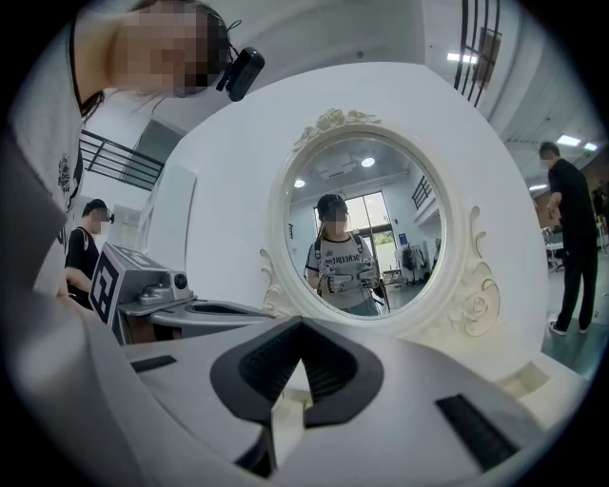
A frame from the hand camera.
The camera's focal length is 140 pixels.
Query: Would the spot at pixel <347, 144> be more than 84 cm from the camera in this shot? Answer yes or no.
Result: No.
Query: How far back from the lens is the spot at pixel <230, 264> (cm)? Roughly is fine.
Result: 56 cm.
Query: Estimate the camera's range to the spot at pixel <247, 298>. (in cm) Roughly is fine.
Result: 49 cm.
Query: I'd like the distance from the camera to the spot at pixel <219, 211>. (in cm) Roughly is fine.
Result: 66 cm.
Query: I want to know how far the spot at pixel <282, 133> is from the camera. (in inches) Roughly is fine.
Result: 22 in.
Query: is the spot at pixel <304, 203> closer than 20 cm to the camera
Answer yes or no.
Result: No.
